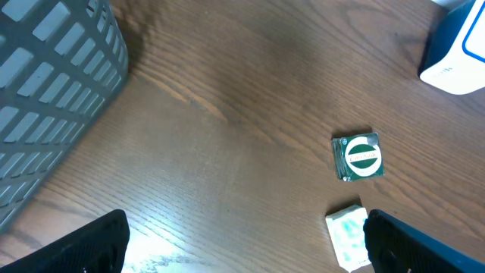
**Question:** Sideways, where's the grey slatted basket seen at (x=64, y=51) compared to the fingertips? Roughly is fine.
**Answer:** left 5 inches

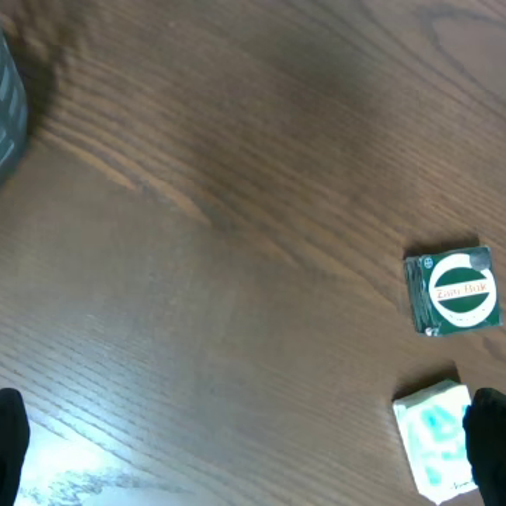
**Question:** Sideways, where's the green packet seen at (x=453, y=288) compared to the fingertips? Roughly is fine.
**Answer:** right 6 inches

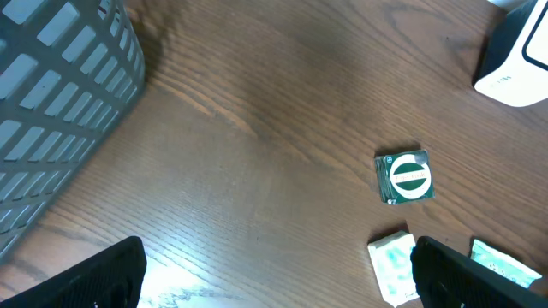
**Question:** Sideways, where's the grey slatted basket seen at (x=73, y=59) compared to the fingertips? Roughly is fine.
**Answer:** left 5 inches

